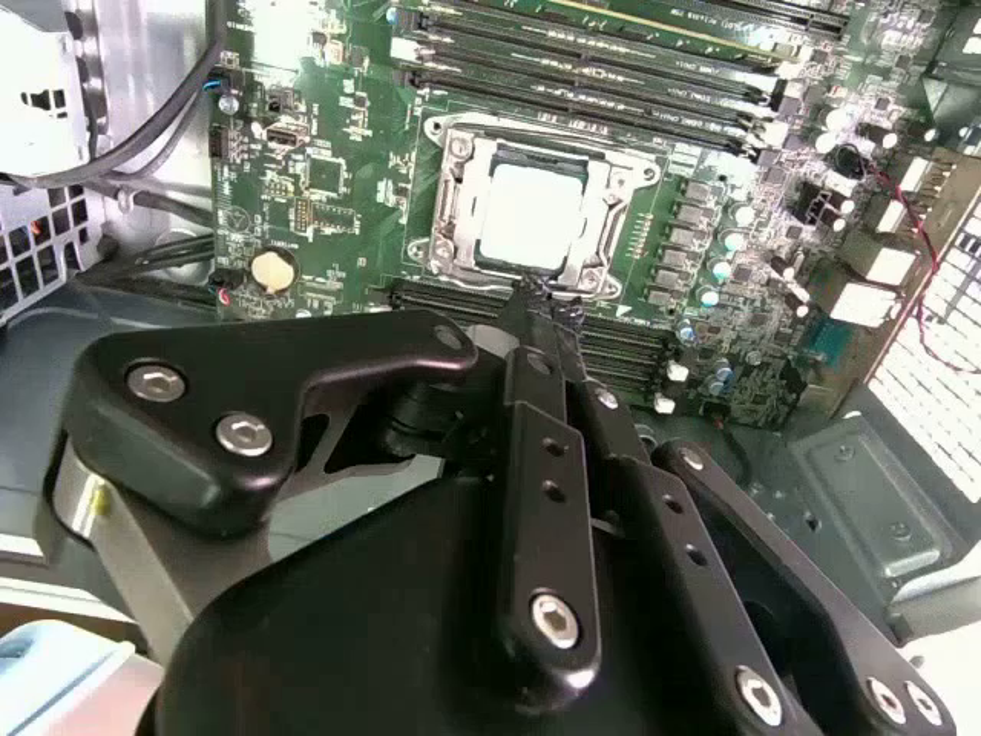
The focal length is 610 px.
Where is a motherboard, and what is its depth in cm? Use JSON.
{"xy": [693, 164], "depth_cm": 26.4}
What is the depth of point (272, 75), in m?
0.253
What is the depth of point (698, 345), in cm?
30.9
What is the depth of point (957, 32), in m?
0.234
